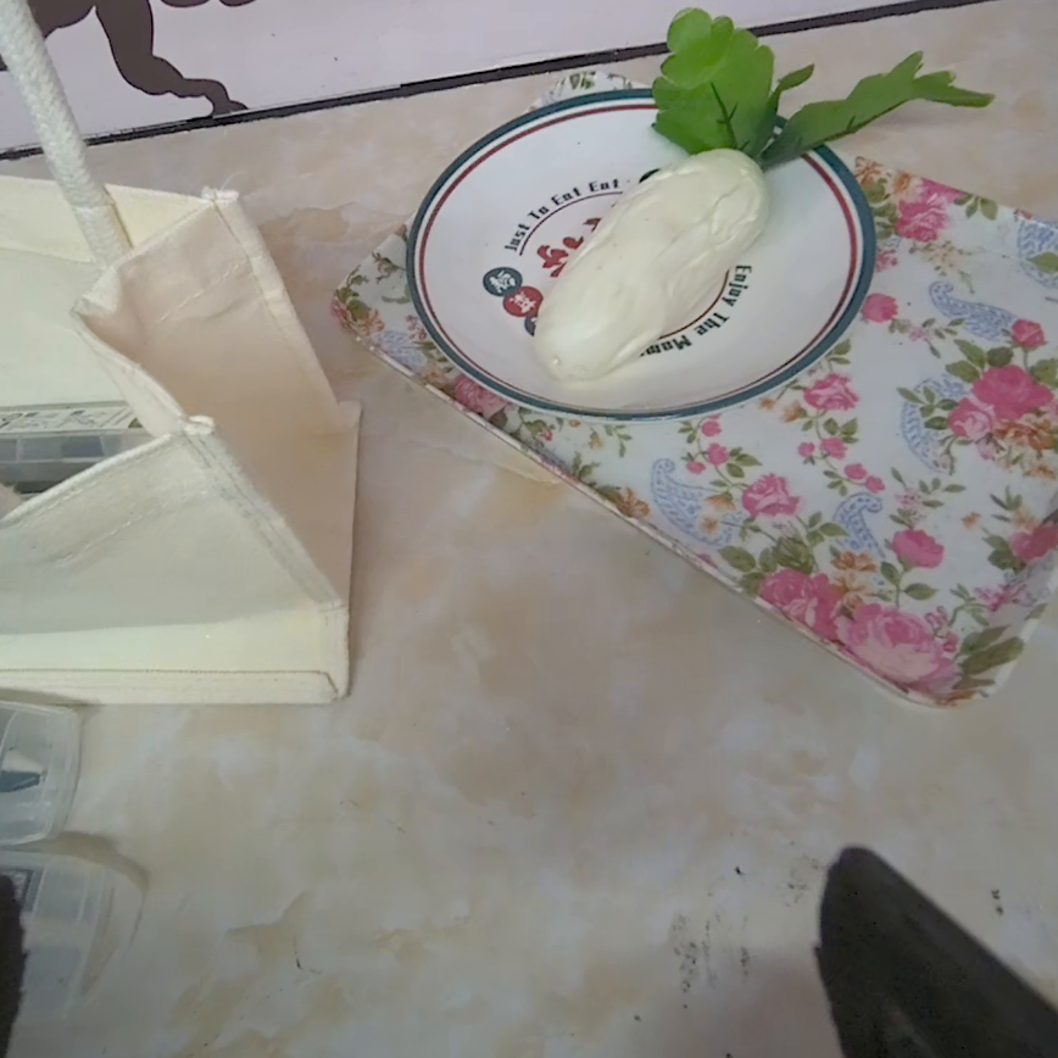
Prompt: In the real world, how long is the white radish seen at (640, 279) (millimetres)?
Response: 123 mm or so.

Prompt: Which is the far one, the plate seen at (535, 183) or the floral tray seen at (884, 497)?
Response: I'd go with the plate.

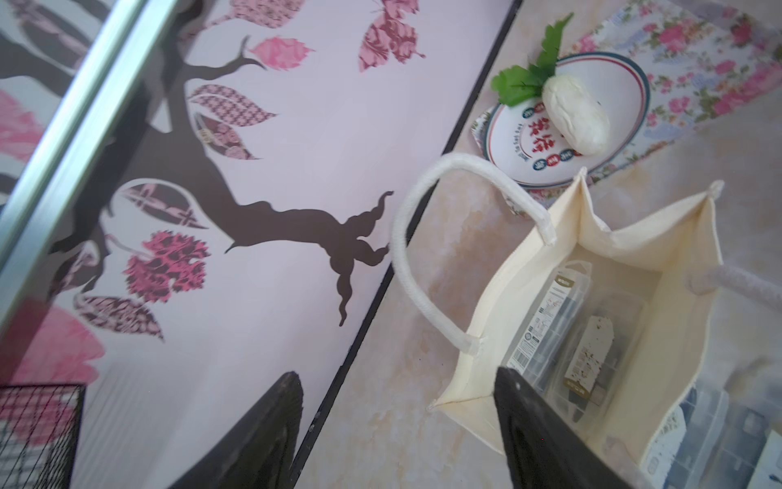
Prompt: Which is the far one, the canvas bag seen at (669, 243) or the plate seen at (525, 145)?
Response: I'd go with the plate.

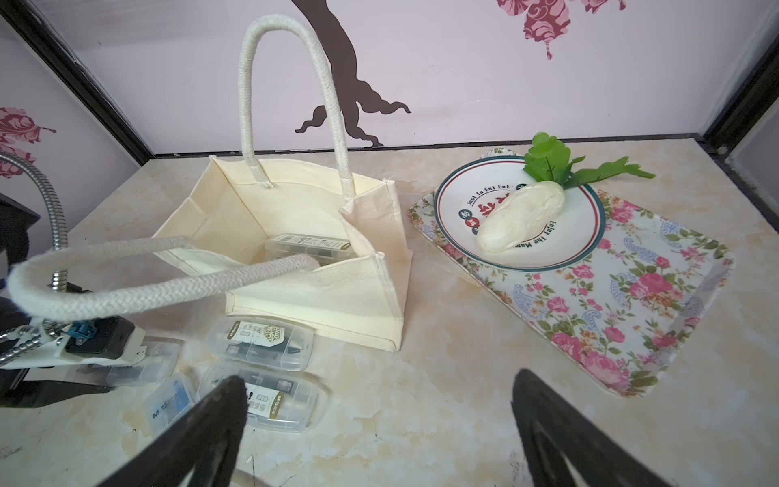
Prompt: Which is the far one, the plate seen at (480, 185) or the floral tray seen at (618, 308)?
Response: I'd go with the plate.

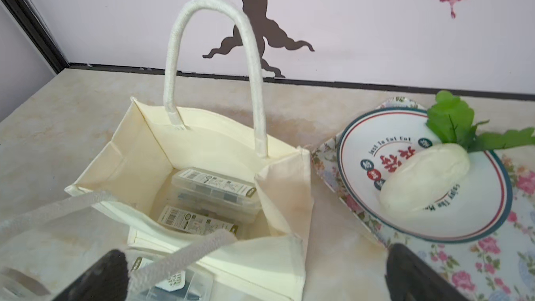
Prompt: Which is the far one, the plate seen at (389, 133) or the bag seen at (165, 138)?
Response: I'd go with the plate.

